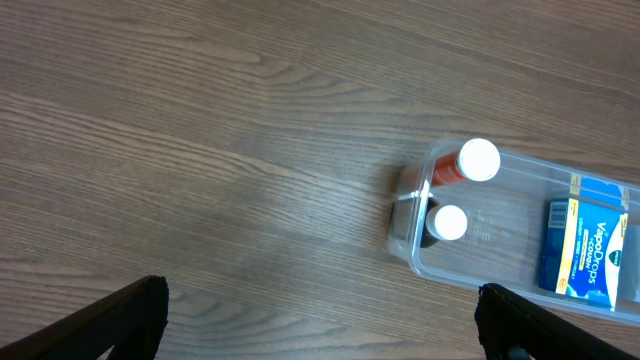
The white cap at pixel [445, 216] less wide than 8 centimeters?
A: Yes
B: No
A: Yes
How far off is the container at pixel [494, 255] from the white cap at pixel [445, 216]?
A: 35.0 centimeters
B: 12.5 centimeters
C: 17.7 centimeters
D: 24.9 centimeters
C: 17.7 centimeters
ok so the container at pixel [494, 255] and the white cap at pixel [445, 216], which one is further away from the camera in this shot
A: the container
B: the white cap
A: the container
